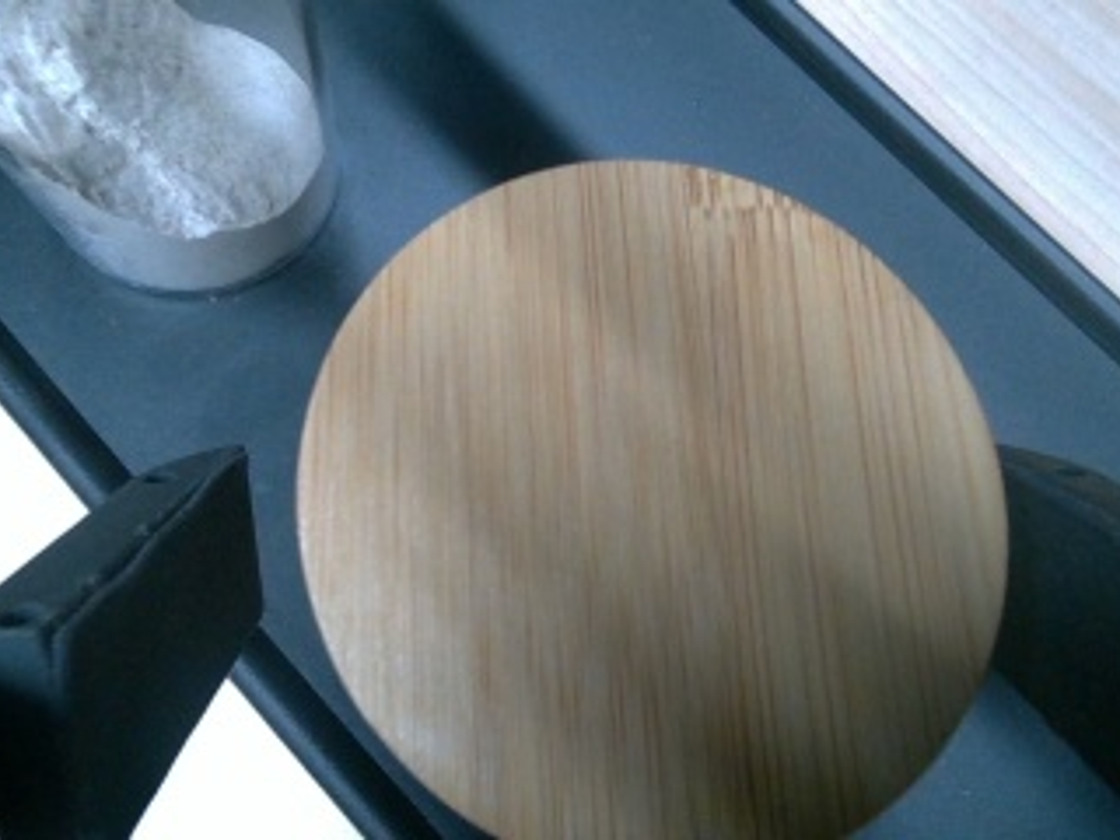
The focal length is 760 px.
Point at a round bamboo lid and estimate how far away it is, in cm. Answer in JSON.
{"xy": [649, 495], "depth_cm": 7.1}
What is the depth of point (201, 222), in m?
0.137
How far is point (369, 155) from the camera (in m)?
0.173
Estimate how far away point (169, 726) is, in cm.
7.5
